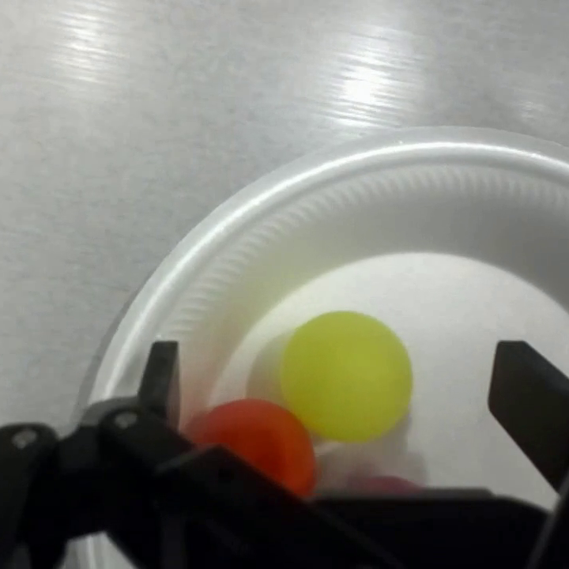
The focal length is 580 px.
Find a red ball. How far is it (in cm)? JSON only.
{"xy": [265, 442], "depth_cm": 16.0}
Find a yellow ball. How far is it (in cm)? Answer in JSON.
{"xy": [345, 375], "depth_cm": 16.6}
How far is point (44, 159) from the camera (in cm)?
19.3
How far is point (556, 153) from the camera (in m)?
0.177
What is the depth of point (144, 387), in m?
0.130
